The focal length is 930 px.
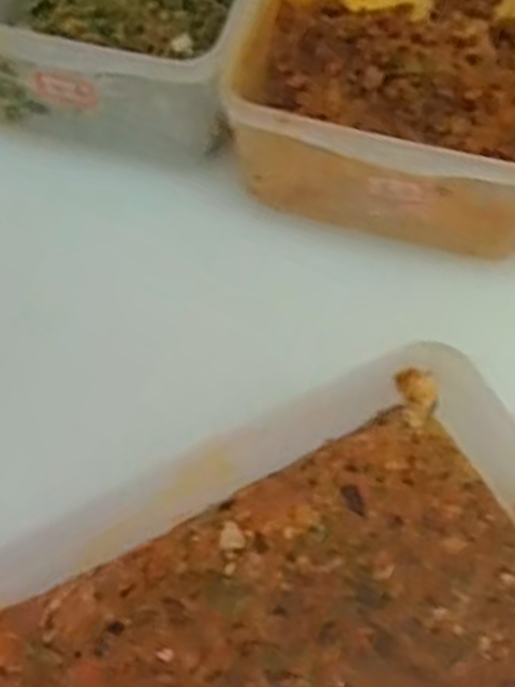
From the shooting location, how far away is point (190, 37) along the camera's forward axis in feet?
1.82

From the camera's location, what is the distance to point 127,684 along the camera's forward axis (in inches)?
15.85

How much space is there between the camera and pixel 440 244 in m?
0.54

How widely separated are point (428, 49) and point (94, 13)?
21.0cm

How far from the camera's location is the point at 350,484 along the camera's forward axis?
42.7 cm

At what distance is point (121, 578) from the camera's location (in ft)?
1.38

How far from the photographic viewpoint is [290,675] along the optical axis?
39.7 cm

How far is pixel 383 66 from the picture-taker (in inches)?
21.13

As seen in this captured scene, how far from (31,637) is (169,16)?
0.37 m

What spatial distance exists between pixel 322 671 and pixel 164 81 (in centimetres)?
30.5

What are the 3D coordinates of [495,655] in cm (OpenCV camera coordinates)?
(9.8, 12.7, 39.2)

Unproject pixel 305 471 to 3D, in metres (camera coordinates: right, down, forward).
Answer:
(0.022, 0.059, 0.437)

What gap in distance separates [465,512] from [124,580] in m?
0.15

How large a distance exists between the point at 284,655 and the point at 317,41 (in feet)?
1.15

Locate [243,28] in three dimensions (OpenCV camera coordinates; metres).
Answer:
(-0.008, -0.170, 0.492)

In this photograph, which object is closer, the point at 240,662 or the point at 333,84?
the point at 240,662

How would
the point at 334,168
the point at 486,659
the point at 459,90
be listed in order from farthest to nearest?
the point at 459,90 → the point at 334,168 → the point at 486,659

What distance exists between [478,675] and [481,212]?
233 millimetres

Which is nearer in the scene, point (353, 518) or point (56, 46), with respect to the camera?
point (353, 518)

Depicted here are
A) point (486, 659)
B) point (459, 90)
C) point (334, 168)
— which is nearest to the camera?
point (486, 659)

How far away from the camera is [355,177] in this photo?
48.4 centimetres

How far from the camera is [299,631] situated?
40.4 centimetres
